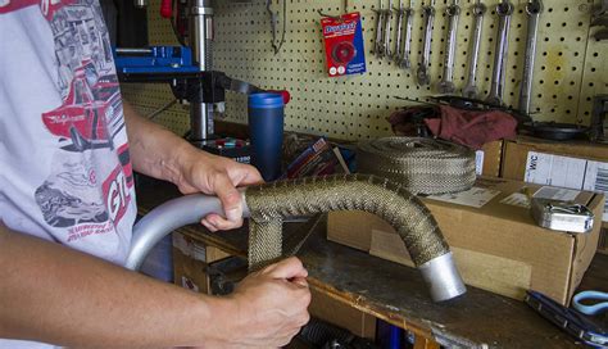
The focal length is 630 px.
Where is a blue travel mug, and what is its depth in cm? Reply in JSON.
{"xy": [266, 132], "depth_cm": 130.0}
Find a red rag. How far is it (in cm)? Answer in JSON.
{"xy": [472, 126], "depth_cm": 105.8}
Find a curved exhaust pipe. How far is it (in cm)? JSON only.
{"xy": [321, 203], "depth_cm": 84.3}
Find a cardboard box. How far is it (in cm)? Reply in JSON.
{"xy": [489, 240], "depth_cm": 85.9}
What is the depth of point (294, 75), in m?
1.537
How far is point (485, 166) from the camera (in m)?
1.085
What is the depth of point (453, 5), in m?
1.205
